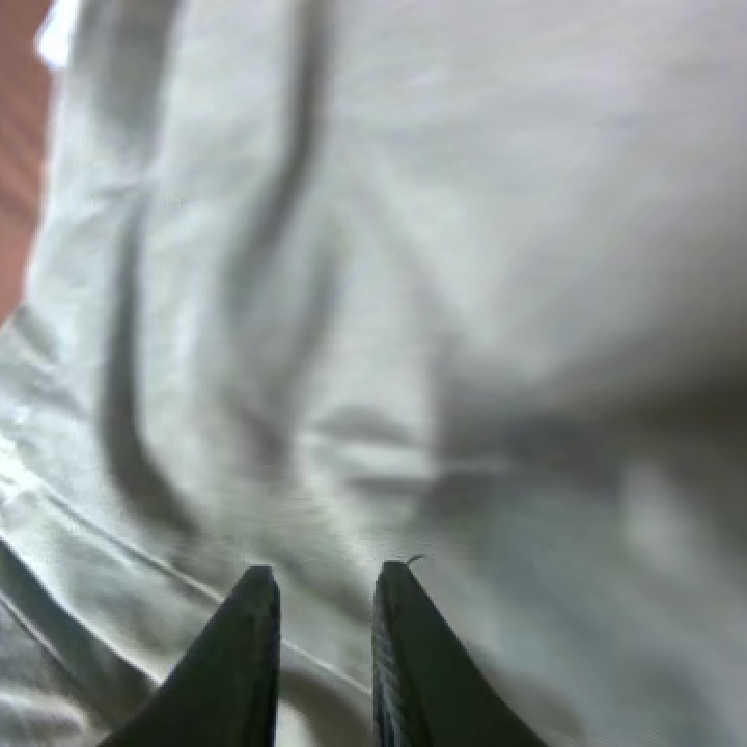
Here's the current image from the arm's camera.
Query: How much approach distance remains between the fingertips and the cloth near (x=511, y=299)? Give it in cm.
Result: roughly 6.3 centimeters
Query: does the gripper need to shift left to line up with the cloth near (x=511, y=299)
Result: no
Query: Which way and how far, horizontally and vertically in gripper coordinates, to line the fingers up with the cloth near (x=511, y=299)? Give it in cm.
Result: right by 3.8 centimeters, then up by 2.6 centimeters
